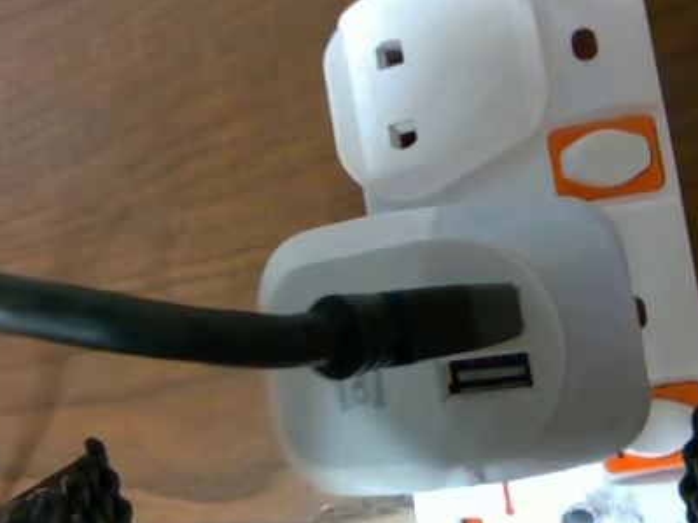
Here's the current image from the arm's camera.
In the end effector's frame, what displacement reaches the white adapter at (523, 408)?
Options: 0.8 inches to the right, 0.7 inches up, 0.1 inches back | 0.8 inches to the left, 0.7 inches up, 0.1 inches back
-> 0.8 inches to the right, 0.7 inches up, 0.1 inches back
